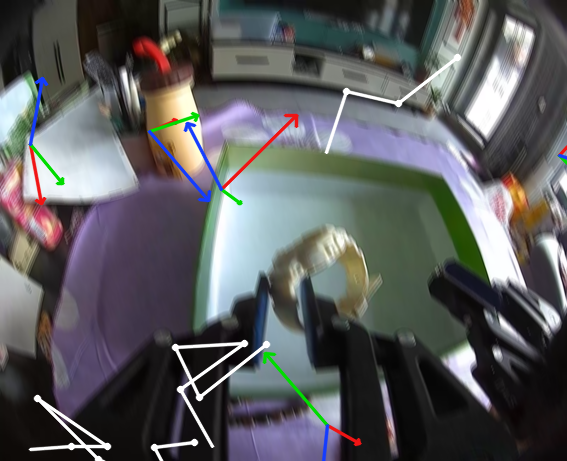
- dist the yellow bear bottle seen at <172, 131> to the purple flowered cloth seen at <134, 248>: 13.3 cm
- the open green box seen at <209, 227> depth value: 15.0 cm
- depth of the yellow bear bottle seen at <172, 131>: 20.2 cm
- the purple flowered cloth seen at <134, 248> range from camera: 19.1 cm
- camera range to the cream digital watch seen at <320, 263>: 10.4 cm
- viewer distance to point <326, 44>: 139.4 cm
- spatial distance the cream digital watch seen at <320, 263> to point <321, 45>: 205.1 cm
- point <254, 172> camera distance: 22.6 cm
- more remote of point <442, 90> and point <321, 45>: point <442, 90>
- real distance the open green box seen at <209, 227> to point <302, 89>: 178.6 cm
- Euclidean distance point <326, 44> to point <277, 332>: 209.9 cm
